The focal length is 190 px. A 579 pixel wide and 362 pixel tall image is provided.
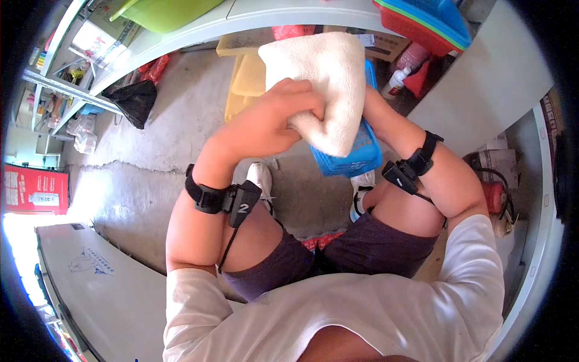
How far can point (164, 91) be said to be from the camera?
2.915 ft

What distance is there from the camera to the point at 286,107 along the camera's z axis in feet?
0.652

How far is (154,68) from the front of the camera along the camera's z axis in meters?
0.835

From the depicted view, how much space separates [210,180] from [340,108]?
0.588 feet

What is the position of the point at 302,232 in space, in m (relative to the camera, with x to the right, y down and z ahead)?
(0.069, 0.249, 0.812)

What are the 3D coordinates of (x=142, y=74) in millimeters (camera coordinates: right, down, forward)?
(-969, -696, 808)

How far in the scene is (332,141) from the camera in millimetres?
204

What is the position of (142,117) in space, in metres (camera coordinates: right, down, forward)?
(-0.924, -0.385, 0.870)

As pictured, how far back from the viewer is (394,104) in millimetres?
734

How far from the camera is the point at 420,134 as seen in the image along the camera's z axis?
21.8 cm

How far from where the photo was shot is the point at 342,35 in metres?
0.191

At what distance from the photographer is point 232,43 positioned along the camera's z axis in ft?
2.092

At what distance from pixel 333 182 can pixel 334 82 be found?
62.1 centimetres

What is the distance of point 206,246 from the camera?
0.246 meters

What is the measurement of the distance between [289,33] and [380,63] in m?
0.529
